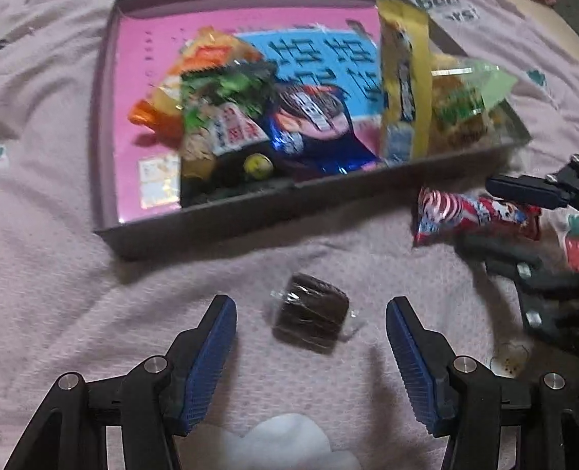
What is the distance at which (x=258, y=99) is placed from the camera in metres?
0.14

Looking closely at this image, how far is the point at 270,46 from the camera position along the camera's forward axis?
220mm

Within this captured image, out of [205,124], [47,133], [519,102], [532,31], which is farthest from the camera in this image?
[532,31]

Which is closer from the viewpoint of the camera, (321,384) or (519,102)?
(321,384)

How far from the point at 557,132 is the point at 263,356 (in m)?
0.35

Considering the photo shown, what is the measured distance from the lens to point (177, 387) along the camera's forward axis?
0.238ft

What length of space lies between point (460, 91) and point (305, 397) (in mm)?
195

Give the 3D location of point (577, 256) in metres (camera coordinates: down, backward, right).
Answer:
(0.022, -0.181, 0.235)

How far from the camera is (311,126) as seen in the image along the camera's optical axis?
0.16 m

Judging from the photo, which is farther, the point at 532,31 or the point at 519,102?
the point at 532,31

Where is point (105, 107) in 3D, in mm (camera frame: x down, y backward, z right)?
(-75, -156, -112)

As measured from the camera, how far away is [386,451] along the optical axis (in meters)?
0.12

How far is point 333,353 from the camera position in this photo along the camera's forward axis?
0.14 metres

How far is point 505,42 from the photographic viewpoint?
0.941 ft

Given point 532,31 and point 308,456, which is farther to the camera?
point 532,31

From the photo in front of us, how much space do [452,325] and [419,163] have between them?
0.09 metres

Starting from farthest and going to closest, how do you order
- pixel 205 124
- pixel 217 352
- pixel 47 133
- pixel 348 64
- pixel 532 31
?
pixel 532 31 → pixel 348 64 → pixel 47 133 → pixel 205 124 → pixel 217 352

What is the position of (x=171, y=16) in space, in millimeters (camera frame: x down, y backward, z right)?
(-191, -219, -110)

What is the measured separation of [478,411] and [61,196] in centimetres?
20.1

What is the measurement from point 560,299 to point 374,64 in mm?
224

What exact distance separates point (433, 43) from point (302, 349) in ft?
1.01

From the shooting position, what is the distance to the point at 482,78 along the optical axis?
172 mm

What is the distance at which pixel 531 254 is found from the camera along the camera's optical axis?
13.4 cm
